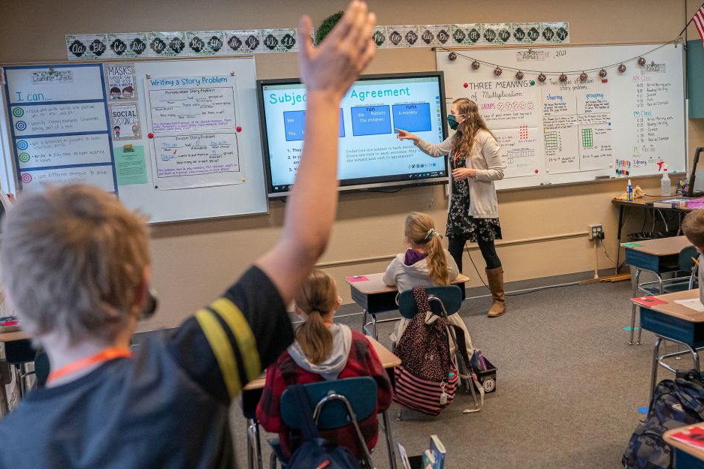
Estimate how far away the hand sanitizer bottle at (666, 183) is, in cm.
614.5
